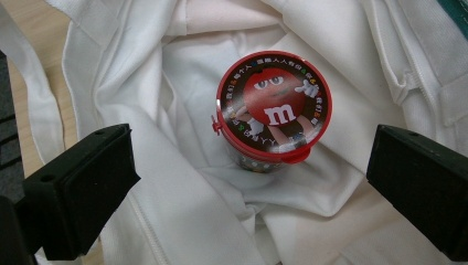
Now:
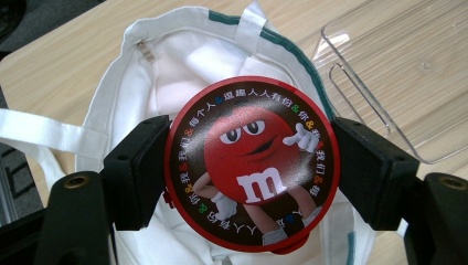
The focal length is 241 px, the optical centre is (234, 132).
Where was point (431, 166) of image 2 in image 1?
out of view
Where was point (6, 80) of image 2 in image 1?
out of view
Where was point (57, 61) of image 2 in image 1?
out of view
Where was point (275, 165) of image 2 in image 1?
moved
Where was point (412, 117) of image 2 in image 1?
out of view
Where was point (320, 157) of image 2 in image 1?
moved
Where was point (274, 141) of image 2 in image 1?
moved
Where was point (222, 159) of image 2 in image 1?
moved
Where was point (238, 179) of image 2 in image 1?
moved
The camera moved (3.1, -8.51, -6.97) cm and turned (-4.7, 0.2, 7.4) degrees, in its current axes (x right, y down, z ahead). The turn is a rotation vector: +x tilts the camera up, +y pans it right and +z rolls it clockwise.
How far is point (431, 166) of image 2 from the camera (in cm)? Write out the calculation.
In image 1: out of view, so can't triangulate
Depth ≈ 26.9 cm
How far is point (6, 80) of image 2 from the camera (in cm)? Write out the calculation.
In image 1: out of view, so can't triangulate
Depth ≈ 34.2 cm
